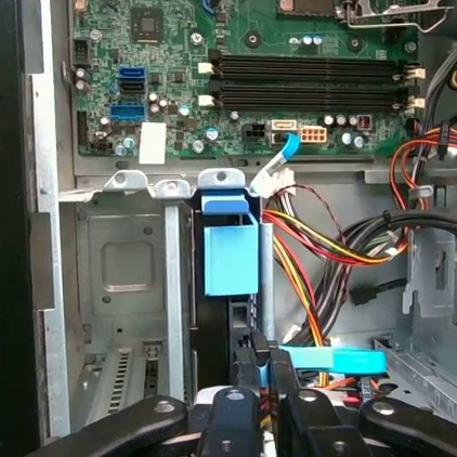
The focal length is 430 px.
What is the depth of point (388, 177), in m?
0.322
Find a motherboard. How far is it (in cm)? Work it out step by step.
Location: (213, 42)
Opposite edges: (72, 50), (416, 50)
Span in the image = 416 - 72 = 344 px
Real span: about 24.1 cm
Distance from the camera = focal length * real span / span in the image = 430 * 24.1 / 344 = 30.1 cm
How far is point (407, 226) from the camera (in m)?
0.278
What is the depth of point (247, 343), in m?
0.168
